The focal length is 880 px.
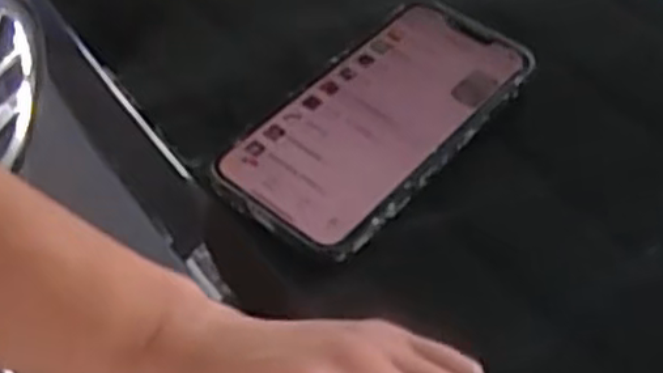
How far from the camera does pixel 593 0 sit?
452 mm

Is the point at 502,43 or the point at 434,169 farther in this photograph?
the point at 502,43

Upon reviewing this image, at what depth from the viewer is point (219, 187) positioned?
362 millimetres

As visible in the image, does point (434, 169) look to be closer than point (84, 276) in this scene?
No

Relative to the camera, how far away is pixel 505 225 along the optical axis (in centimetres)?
35.2

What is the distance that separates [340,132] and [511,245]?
87 mm

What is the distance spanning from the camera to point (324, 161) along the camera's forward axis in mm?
367

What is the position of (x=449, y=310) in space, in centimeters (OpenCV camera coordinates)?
(4.5, 4.6, 33.2)

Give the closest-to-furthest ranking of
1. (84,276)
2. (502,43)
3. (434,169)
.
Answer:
(84,276)
(434,169)
(502,43)

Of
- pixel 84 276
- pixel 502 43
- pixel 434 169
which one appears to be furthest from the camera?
pixel 502 43

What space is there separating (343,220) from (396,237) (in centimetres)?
2.3

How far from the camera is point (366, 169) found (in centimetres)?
36.1

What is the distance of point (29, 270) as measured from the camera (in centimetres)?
29.4

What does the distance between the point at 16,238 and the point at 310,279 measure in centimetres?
10.8

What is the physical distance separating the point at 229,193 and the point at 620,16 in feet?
0.74

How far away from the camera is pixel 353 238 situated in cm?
34.3

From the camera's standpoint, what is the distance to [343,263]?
0.34 metres

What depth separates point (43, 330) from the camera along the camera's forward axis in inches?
11.62

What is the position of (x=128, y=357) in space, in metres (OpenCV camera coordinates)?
(-0.065, 0.055, 0.293)

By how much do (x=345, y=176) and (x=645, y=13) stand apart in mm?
197

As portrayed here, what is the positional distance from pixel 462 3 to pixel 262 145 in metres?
0.14

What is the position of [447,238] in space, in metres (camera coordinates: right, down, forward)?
(0.047, 0.020, 0.350)
